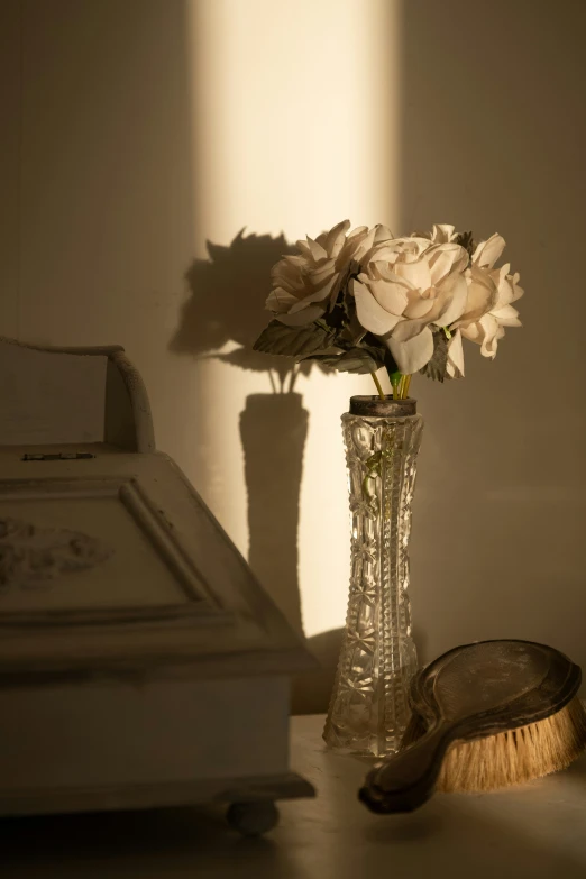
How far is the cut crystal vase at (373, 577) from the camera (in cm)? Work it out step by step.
Endpoints: (387, 395), (366, 758)
Real size: about 19.7 cm
Size in pixels = sqrt((387 - 366)^2 + (758 - 395)^2) = 364 px
Focal length: about 2240 px
Distance = focal length * real size / size in pixels = 2240 * 19.7 / 364 = 121.2 cm
